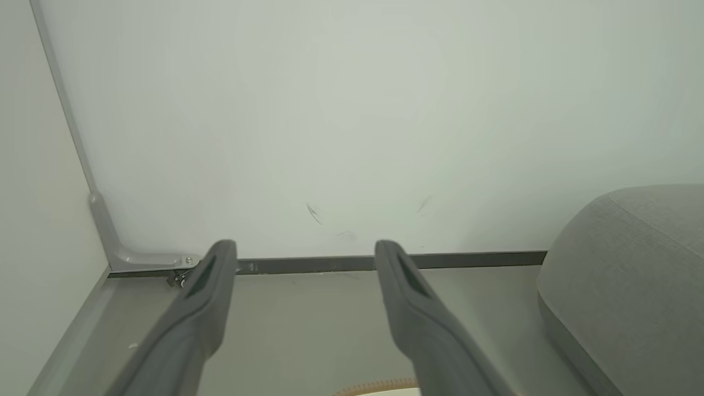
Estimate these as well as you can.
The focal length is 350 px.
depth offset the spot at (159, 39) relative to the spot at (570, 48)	-121 millimeters
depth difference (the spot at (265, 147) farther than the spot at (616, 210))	156 millimeters
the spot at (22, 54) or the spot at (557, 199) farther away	The spot at (557, 199)
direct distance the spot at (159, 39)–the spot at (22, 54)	229 millimeters
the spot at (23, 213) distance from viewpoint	520 millimeters
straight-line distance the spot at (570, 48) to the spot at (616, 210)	356 millimeters
